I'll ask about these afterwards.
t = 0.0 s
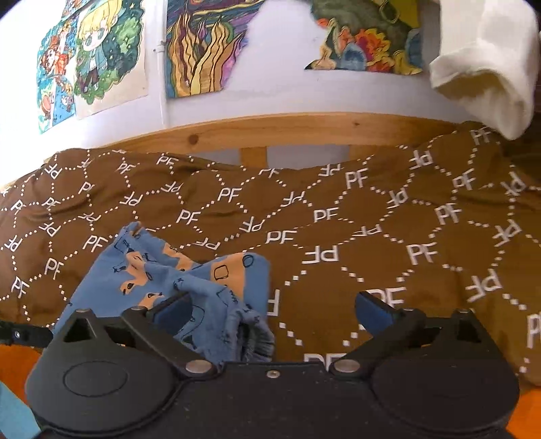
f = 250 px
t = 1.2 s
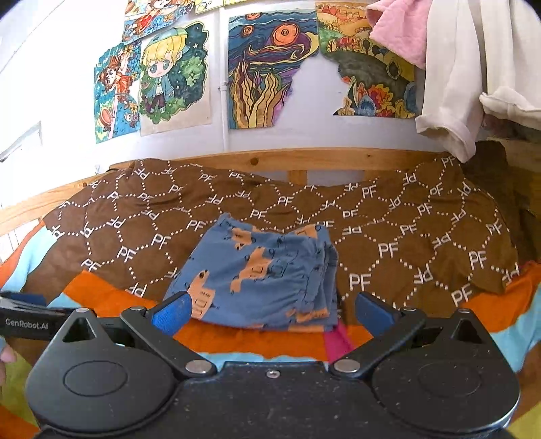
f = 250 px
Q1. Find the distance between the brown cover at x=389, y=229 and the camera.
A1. 40.1 cm.

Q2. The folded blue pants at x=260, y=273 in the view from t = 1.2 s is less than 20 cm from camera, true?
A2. No.

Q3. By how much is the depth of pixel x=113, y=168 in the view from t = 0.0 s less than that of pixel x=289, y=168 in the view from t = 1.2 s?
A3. 25.7 cm.

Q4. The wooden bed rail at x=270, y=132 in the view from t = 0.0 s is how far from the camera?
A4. 40.3 cm.

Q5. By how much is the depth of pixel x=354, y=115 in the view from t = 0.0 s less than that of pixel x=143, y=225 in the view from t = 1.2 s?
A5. 6.0 cm.

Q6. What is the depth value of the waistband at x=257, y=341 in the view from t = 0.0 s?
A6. 14.8 cm.

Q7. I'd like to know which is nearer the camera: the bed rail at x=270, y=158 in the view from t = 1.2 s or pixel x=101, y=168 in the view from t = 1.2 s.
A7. The bed rail at x=270, y=158 in the view from t = 1.2 s.

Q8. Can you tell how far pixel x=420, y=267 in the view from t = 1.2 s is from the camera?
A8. 32.4 cm.

